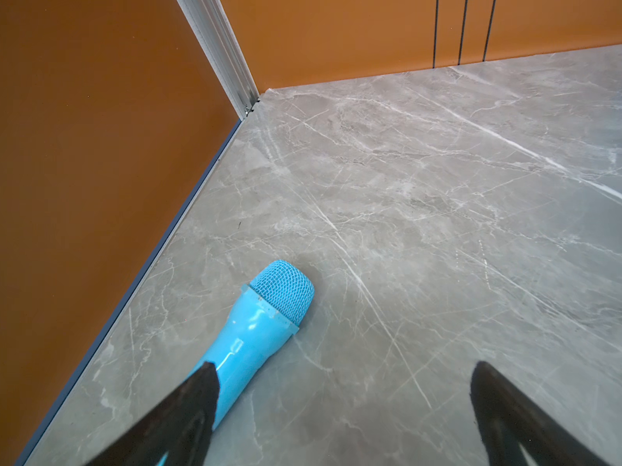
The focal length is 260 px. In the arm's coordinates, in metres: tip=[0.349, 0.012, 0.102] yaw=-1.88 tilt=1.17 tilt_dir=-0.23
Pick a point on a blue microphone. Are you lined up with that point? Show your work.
Blue microphone: at (260, 322)
Spot straight below the gripper: (370, 413)
Error right in the image: about -0.062 m
Error up in the image: about 0.043 m
Image right, in the arm's axes = (cos(yaw), sin(yaw)) = (cos(-1.88), sin(-1.88)) = (-0.304, -0.953)
Image up, in the arm's axes = (-sin(yaw), cos(yaw)) = (0.953, -0.304)
Move = error right * image right + error up * image up = -0.062 * (-0.304, -0.953) + 0.043 * (0.953, -0.304) = (0.060, 0.046) m
New position = tip + move = (0.349, 0.012) + (0.060, 0.046) = (0.409, 0.058) m
Distance to move = sqrt(0.060^2 + 0.046^2) = 0.076 m
Lined up (within 0.02 m)? 0.076 >= 0.02, so no
